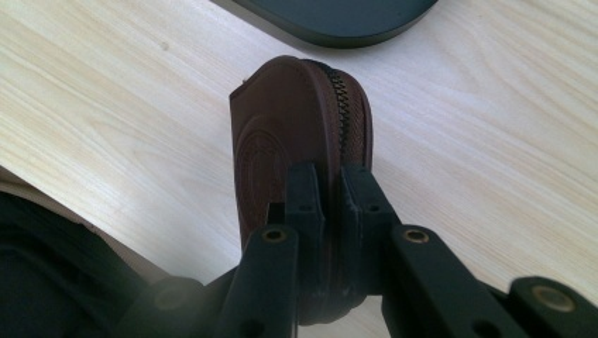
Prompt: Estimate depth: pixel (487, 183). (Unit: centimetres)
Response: Roughly 21 cm

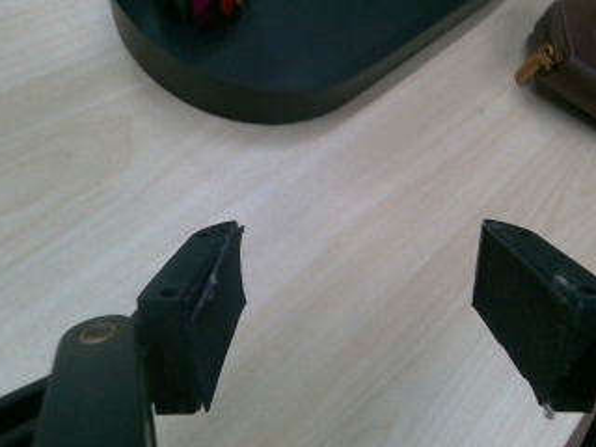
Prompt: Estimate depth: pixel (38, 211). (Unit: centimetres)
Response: Roughly 17 cm

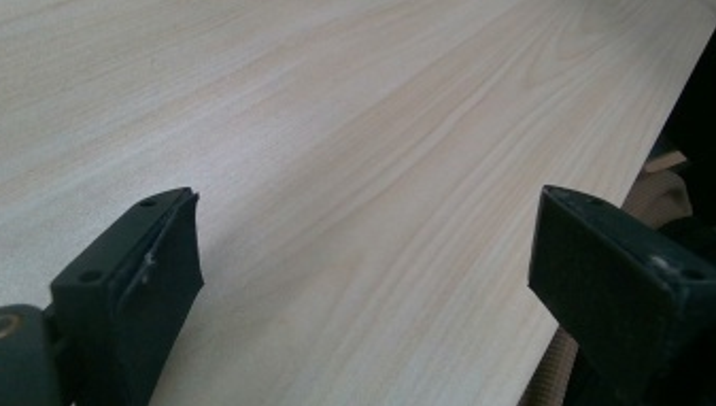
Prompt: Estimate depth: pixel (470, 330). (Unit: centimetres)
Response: Roughly 16 cm

